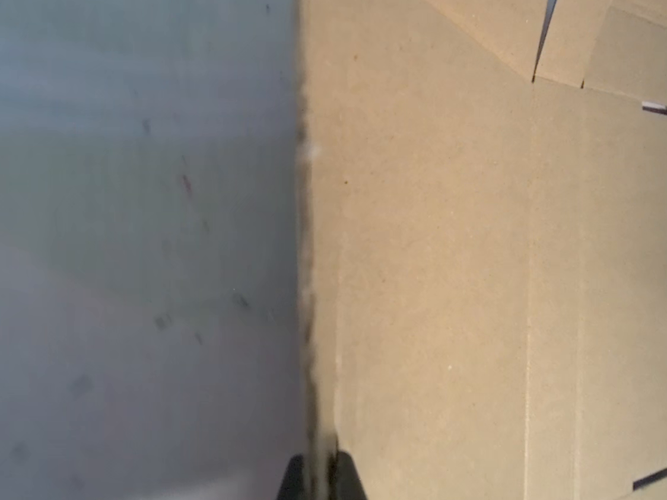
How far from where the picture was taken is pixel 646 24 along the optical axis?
21.9 cm

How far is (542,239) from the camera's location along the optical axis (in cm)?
18.1

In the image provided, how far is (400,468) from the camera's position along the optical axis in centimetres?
13.6

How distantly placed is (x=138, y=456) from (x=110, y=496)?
0.010 m

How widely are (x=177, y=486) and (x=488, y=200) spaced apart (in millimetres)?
139

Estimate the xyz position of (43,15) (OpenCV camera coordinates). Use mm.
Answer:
(-67, -51, 88)

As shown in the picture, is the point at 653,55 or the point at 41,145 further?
the point at 653,55

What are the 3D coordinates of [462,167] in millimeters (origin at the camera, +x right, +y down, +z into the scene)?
(47, -28, 149)

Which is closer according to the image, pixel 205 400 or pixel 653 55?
pixel 205 400

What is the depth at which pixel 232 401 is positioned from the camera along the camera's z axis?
116 mm

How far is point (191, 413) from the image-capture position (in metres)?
0.110

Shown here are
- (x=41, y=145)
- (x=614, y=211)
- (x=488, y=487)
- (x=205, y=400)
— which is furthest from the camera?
(x=614, y=211)

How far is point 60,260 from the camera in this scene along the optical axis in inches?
3.64

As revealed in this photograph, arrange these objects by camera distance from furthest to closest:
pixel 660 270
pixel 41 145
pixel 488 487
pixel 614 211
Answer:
pixel 660 270, pixel 614 211, pixel 488 487, pixel 41 145

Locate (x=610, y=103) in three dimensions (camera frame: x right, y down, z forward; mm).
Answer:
(138, -69, 205)

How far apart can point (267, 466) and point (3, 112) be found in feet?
0.365

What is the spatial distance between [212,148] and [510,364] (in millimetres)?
144

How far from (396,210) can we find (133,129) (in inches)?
3.13

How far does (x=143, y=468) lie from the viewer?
104mm

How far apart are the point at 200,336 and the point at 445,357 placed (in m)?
0.087

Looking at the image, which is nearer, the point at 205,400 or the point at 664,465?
the point at 205,400

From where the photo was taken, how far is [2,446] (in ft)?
0.290

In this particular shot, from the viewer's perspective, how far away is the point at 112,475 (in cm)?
10.1
